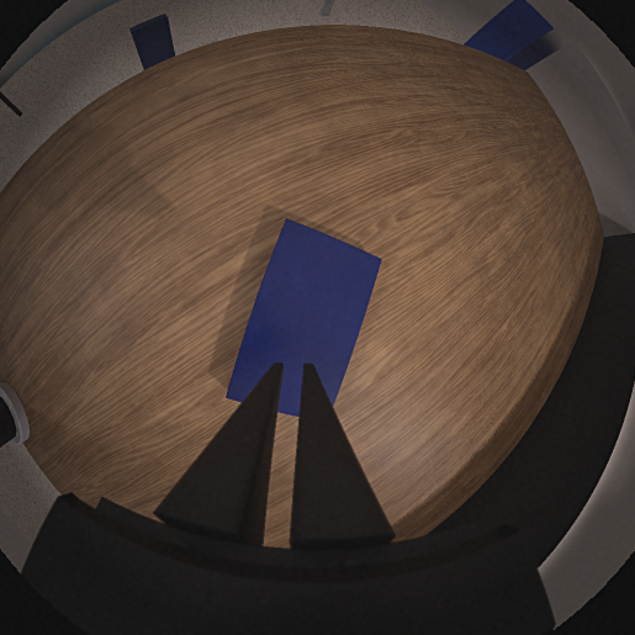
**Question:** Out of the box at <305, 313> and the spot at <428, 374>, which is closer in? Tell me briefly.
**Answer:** The box at <305, 313>, I think.

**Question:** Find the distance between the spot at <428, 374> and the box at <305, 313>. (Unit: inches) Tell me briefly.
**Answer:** Estimated: 6.9 inches.

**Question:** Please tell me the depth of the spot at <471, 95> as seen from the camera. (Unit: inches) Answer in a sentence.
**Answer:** I'd say 11.4 inches.

